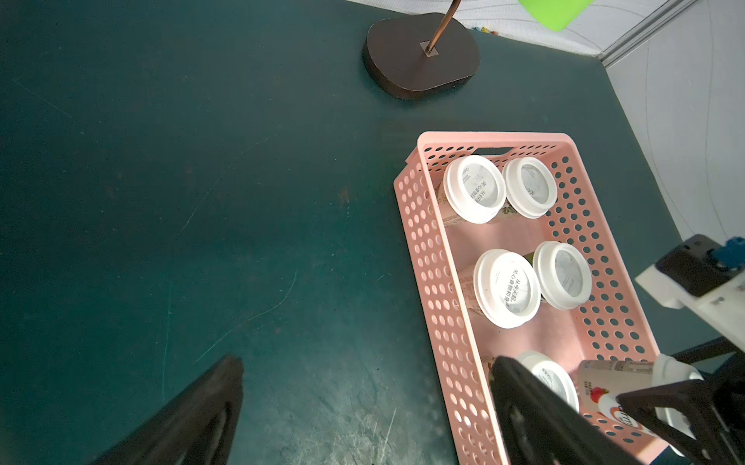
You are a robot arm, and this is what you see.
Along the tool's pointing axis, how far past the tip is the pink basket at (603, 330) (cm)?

18.1 centimetres more.

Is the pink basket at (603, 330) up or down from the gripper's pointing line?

To aim directly at the pink basket at (603, 330), the end effector must shift, in its own frame, down.

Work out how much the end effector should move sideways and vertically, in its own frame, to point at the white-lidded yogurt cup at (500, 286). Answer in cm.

The gripper should go 13.3 centimetres to the right and 8.3 centimetres down.

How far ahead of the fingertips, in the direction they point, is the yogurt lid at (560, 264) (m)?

About 0.179 metres along the axis.

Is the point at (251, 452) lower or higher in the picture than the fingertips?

In the picture, the point at (251, 452) appears lower than the fingertips.

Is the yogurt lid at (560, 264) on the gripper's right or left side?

Right, judging by the image.

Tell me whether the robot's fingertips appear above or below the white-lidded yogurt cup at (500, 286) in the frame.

The robot's fingertips appear below the white-lidded yogurt cup at (500, 286) in the frame.

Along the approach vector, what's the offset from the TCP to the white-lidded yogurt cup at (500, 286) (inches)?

It's 5.8 inches.

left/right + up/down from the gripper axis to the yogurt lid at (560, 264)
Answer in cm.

The sideways and vertical offset from the gripper's axis to the yogurt lid at (560, 264) is 21.4 centimetres to the right and 8.0 centimetres down.

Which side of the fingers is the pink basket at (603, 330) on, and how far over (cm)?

I'd say 30.6 centimetres to the right.

